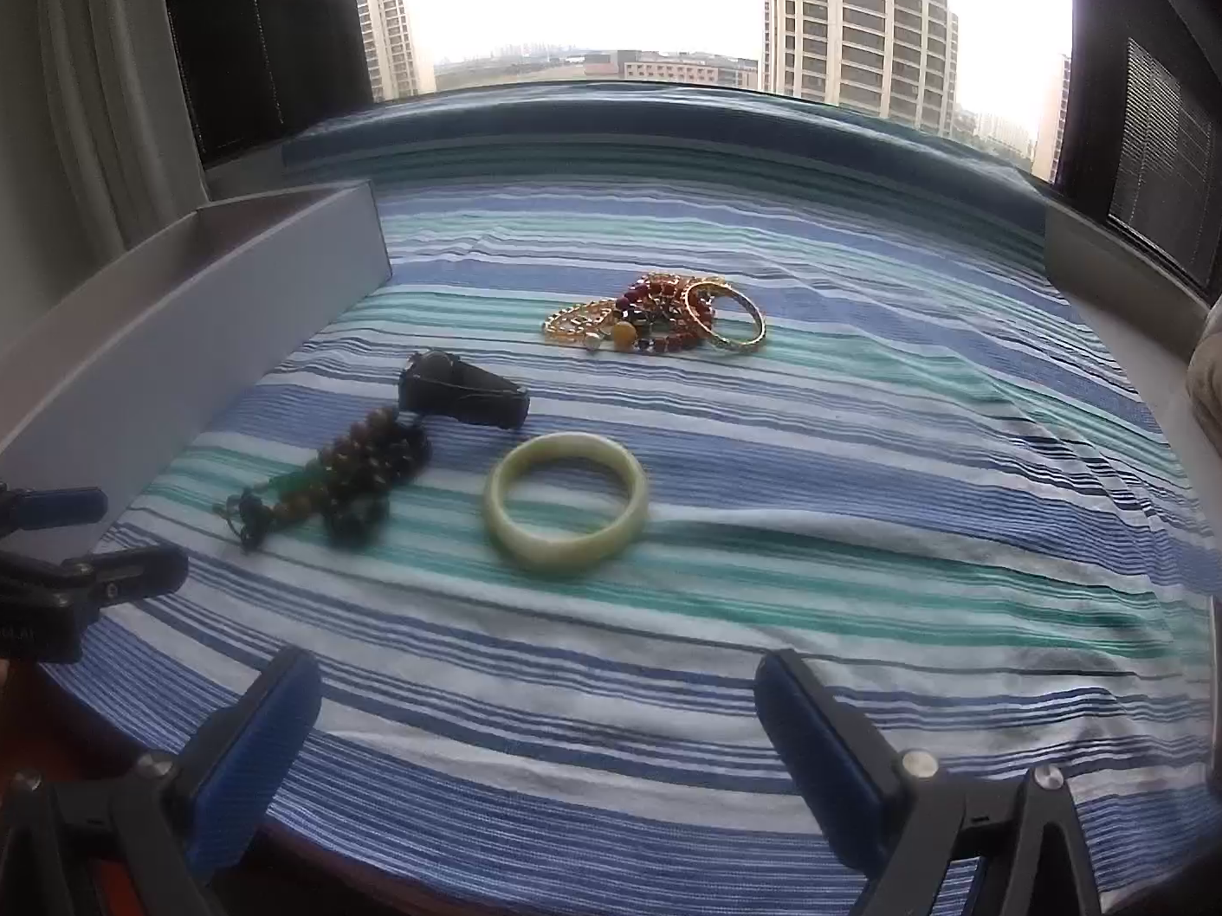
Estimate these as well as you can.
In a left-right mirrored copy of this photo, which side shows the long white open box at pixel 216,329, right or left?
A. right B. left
A.

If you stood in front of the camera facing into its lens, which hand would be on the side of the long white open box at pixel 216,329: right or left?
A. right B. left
A.

